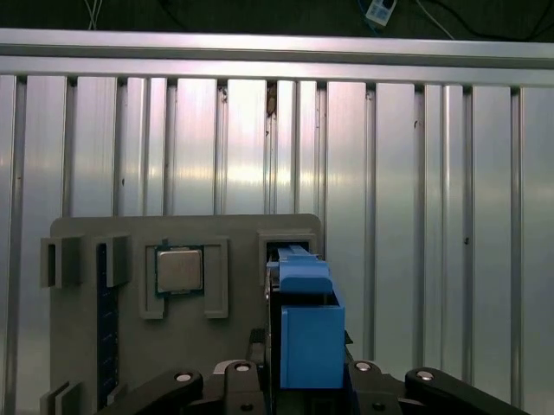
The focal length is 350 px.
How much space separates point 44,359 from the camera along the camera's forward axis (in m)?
0.265

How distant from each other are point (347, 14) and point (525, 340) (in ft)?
3.768

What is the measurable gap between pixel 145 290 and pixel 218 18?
3.673ft

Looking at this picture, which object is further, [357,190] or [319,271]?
[357,190]

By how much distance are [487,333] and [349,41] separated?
26.0cm

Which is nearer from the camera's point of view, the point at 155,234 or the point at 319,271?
the point at 319,271

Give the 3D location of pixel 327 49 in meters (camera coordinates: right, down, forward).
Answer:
(0.043, -0.131, 0.277)

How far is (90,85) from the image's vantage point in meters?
0.273

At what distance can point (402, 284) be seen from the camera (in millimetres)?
273

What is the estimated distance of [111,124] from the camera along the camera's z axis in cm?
27.3

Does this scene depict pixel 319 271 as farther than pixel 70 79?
No

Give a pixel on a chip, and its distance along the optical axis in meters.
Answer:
(180, 269), 0.253 meters

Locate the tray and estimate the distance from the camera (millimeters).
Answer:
(241, 233), 263 millimeters

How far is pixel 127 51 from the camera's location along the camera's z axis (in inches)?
10.86

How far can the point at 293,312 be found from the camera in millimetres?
112

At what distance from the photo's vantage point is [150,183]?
27.2 cm

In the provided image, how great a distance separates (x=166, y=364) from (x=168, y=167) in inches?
6.00

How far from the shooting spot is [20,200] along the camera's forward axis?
0.271 metres

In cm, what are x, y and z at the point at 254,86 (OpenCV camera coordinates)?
(-1.7, -10.1, 27.6)

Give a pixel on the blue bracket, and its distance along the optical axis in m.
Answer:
(307, 328), 0.111 m
